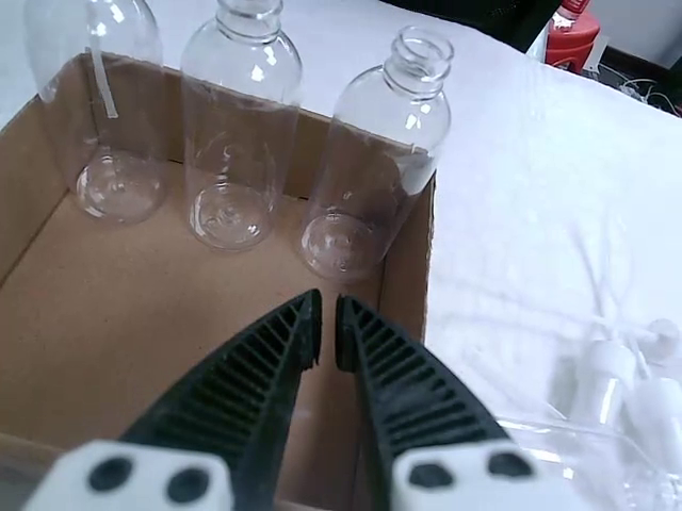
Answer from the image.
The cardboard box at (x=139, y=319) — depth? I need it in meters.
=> 0.201 m
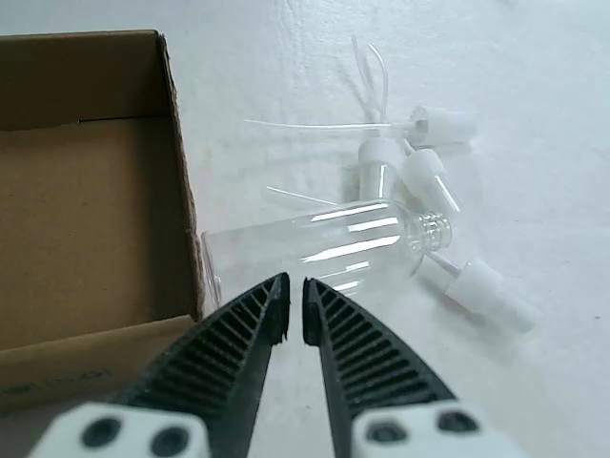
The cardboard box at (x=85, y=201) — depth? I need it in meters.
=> 0.213 m
